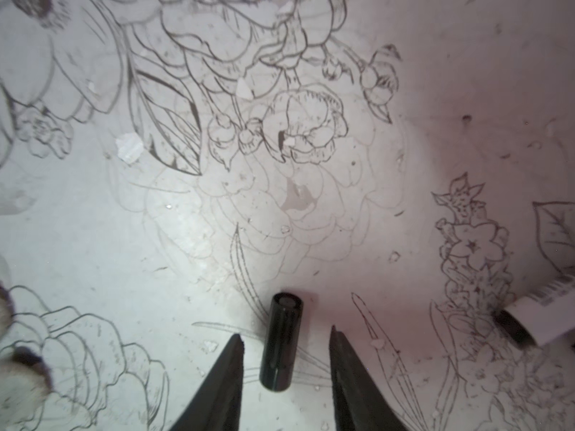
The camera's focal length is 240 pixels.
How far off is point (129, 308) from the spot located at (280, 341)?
7.1 centimetres

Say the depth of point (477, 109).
8.9 centimetres

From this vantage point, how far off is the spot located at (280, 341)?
9.8 centimetres

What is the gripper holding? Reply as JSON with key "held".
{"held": null}

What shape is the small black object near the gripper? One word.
Cylindrical

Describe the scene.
A pale surface printed with dark floral line drawings fills the view, with a pinkish tint toward the right. A small dark cylinder lies near the bottom center, just beyond two dark gripper fingers. Part of a whitish object with a dark end shows at the right edge, and some blurry brownish objects are at the lower left.

